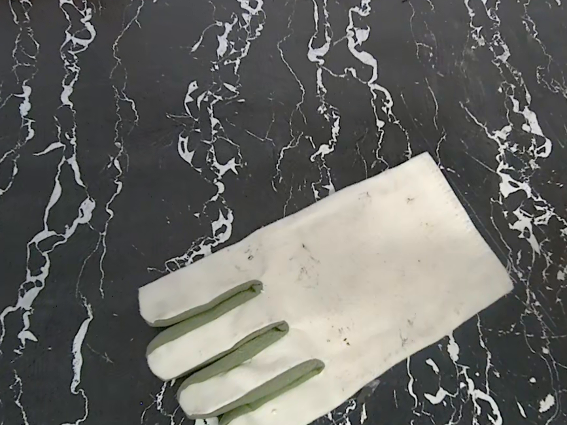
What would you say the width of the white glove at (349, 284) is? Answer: Close to 5.2in.
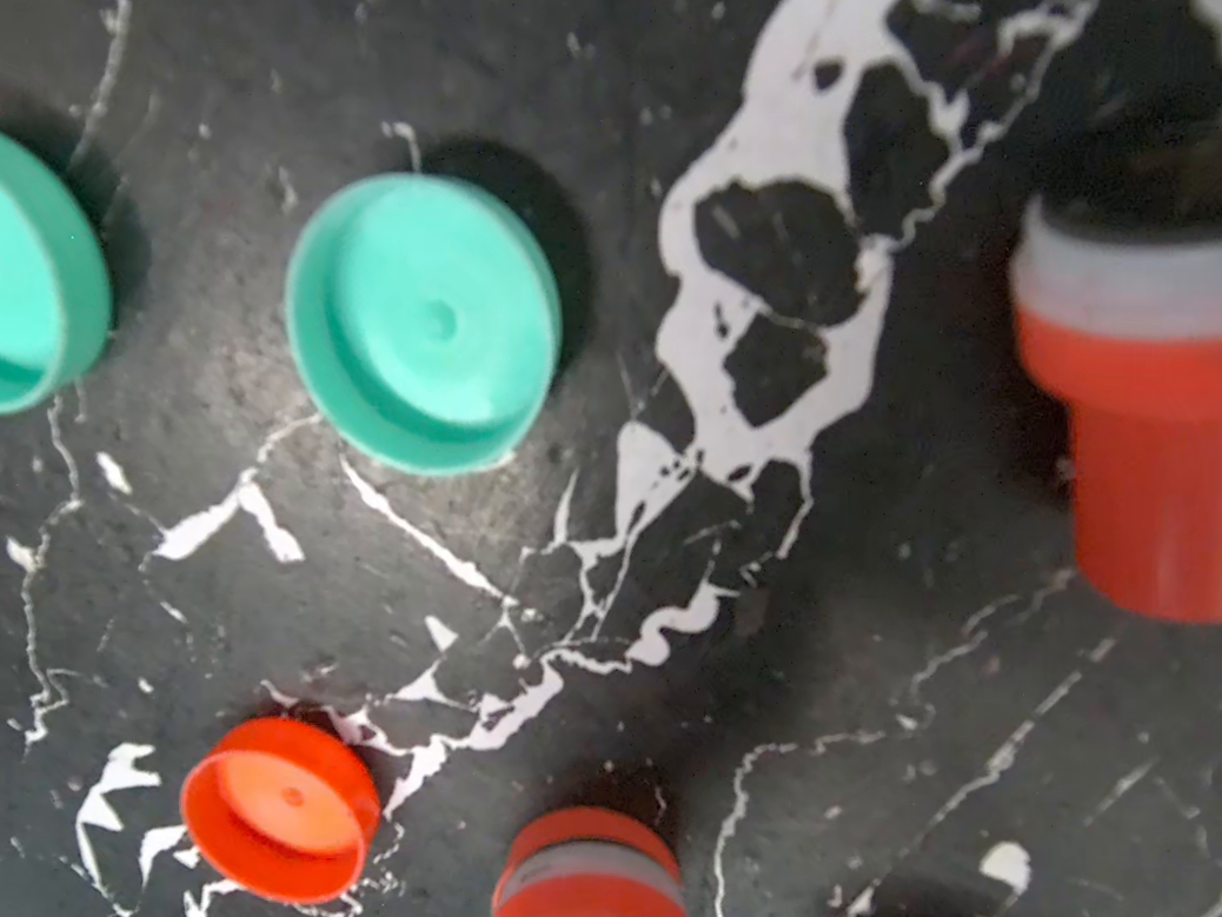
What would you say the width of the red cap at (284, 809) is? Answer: Close to 1.0in.
